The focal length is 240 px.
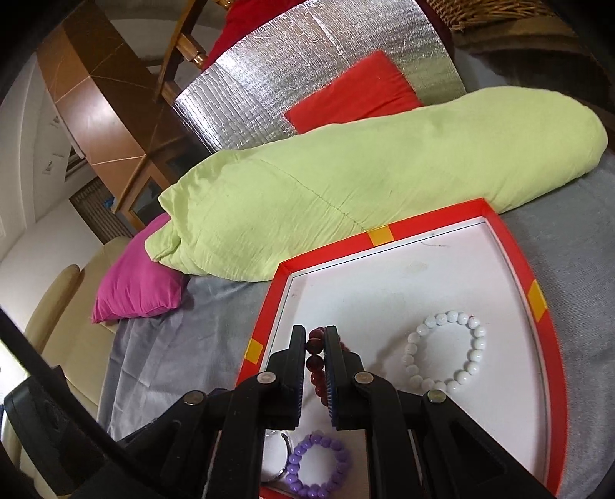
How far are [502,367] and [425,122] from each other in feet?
0.872

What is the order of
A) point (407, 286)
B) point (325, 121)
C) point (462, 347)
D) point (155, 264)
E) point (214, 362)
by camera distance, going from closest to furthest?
point (462, 347) < point (407, 286) < point (214, 362) < point (155, 264) < point (325, 121)

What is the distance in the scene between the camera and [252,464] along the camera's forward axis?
0.130 ft

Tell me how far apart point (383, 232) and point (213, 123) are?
34.35 inches

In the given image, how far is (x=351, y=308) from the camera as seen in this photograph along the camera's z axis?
0.757 ft

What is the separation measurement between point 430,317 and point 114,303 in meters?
0.711

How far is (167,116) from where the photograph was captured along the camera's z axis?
737 mm

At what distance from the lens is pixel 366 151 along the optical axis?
0.798 feet

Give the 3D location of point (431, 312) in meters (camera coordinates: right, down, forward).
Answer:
(0.099, 0.034, 0.176)

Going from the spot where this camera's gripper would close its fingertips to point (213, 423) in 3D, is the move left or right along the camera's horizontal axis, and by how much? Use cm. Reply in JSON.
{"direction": "left", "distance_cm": 3.2}

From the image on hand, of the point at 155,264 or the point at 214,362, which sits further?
the point at 155,264

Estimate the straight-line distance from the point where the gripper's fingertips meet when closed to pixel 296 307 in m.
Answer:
0.154

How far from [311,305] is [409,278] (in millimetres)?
113

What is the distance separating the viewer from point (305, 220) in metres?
0.292

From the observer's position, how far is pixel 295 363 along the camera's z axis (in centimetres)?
8.5

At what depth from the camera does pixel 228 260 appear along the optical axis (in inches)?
13.89

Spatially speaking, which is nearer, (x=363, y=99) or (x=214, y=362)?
(x=214, y=362)

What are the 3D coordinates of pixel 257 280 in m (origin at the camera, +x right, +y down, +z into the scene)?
(-0.089, 0.016, 0.381)

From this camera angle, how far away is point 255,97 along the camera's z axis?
0.665 meters

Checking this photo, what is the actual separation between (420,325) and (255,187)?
26.0cm

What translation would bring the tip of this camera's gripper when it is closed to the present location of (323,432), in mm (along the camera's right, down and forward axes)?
(8, 91, 25)

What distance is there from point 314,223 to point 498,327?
231mm

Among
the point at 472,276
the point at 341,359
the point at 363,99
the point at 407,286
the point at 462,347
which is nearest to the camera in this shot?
the point at 341,359

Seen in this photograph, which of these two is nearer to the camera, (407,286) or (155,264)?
(407,286)

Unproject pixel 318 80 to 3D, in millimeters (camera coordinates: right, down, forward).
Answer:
(23, -636, 597)

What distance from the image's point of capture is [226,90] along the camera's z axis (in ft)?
2.115

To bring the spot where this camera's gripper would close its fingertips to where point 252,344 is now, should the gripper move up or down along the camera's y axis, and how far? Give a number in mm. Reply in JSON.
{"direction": "down", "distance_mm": 44}
